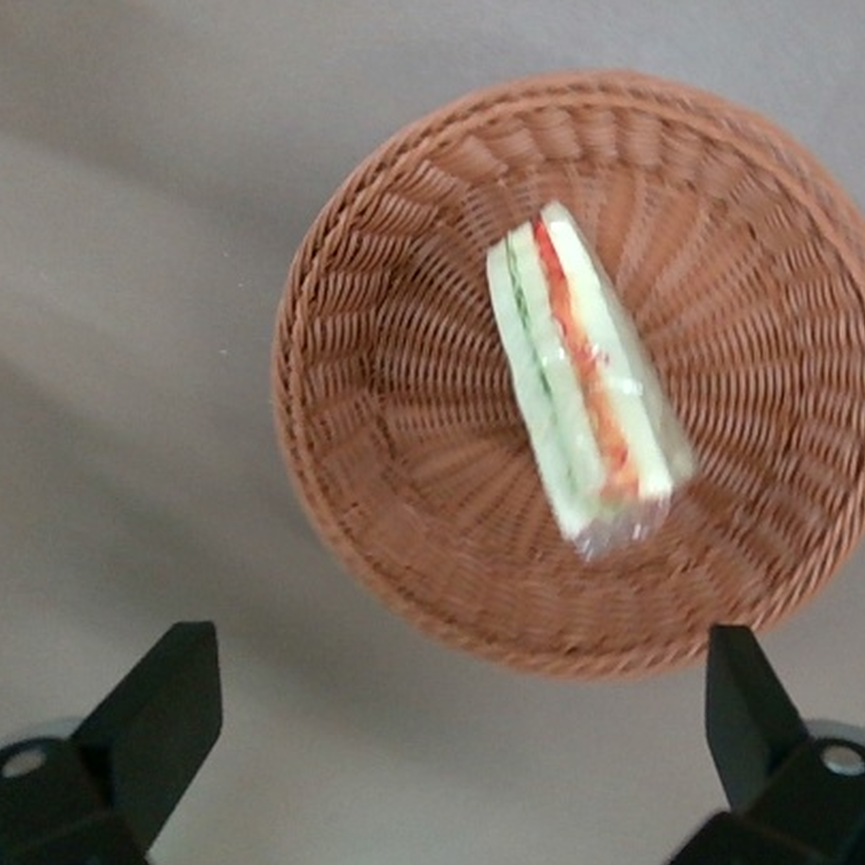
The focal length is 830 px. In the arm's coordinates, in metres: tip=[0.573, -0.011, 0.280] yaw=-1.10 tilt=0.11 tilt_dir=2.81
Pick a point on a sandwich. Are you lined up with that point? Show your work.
Sandwich: at (577, 381)
Spot straight below the gripper: (533, 390)
Gap right in the picture ~ 0.018 m
Gap up in the picture ~ 0.005 m
Picture right, in the arm's axes = (cos(yaw), sin(yaw)) = (cos(-1.10), sin(-1.10)) = (0.454, -0.891)
Picture up, in the arm's axes = (-sin(yaw), cos(yaw)) = (0.891, 0.454)
Move = gap right * picture right + gap up * picture up = 0.018 * (0.454, -0.891) + 0.005 * (0.891, 0.454) = (0.013, -0.014) m
Goal = tip + move = (0.573, -0.011) + (0.013, -0.014) = (0.586, -0.025) m
Length of the move = sqrt(0.013**2 + (-0.014)**2) = 0.019 m
Lined up (within 0.02 m)? 0.019 < 0.02, so yes
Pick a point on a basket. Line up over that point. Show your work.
Basket: at (782, 297)
Spot straight below the gripper: (533, 390)
Gap right in the picture ~ 0.117 m
Gap up in the picture ~ 0.027 m
Picture right, in the arm's axes = (cos(yaw), sin(yaw)) = (cos(-1.10), sin(-1.10)) = (0.454, -0.891)
Picture up, in the arm's axes = (-sin(yaw), cos(yaw)) = (0.891, 0.454)
Move = gap right * picture right + gap up * picture up = 0.117 * (0.454, -0.891) + 0.027 * (0.891, 0.454) = (0.077, -0.092) m
Goal = tip + move = (0.573, -0.011) + (0.077, -0.092) = (0.650, -0.103) m
Length of the move = sqrt(0.077**2 + (-0.092)**2) = 0.120 m
Already lined up (within 0.02 m)? 0.120 >= 0.02, so no
